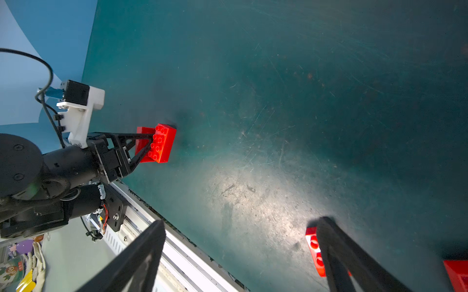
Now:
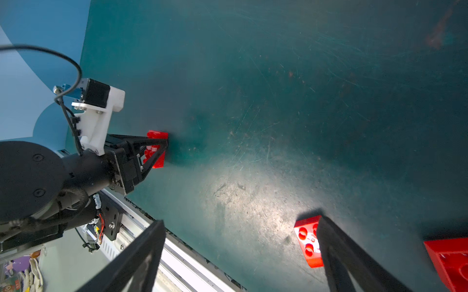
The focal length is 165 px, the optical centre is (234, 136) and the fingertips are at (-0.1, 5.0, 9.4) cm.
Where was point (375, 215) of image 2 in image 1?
[391, 229]
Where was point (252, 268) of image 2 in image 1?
[258, 271]
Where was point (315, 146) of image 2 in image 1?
[331, 153]
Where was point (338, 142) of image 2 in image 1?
[357, 151]
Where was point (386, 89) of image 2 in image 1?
[413, 99]
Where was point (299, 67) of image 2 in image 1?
[319, 69]
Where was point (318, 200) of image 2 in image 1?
[331, 209]
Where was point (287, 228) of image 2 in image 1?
[297, 234]
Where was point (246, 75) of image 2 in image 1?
[261, 74]
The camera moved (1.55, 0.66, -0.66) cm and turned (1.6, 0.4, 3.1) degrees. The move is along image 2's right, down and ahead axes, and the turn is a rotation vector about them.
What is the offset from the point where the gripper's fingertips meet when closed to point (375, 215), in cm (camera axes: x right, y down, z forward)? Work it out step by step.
Match in image 1: (391, 229)
Lens distortion: small
Corrected for the turn = (391, 229) rotated by (-1.6, -0.4, -3.1) degrees = (396, 226)
Parallax in x = 396 - 375 = 21 px
Pixels from centre = 396 - 234 = 162 px
Depth = (focal length * move right - pixels from centre * move ahead) / parallax = (165 * 1.55 - 162 * (-0.66)) / 21 = (255.75 - (-106.92)) / 21 = 362.67 / 21 = 17.3 cm
Right of the camera ~ 14.9 cm
Down from the camera ~ 7.9 cm
Offset = (right, down, depth) - fingertips = (14.9, 7.9, 17.3) - (-0.1, 5.0, 9.4) = (15.0, 2.9, 7.9) cm
If I closed now, would that point be between the fingertips? no
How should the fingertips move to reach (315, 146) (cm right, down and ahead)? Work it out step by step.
Match in image 1: (331, 153)
Lens distortion: small
Corrected for the turn = (331, 153) rotated by (-1.6, -0.4, -3.1) degrees = (331, 152)
Parallax in x = 331 - 315 = 16 px
Pixels from centre = 331 - 234 = 97 px
Depth = (focal length * move right - pixels from centre * move ahead) / parallax = (165 * 1.55 - 97 * (-0.66)) / 16 = (255.75 - (-64.02)) / 16 = 319.77 / 16 = 20.0 cm
Right of the camera = (x - centre x) * depth / focal length = (315 - 234) * 20.0 / 165 = 9.8 cm
Down from the camera = (y - centre y) * depth / focal length = (146 - 136) * 20.0 / 165 = 1.2 cm
Offset = (right, down, depth) - fingertips = (9.8, 1.2, 20.0) - (-0.1, 5.0, 9.4) = (9.9, -3.8, 10.6) cm
If I closed now, would that point be between the fingertips? no
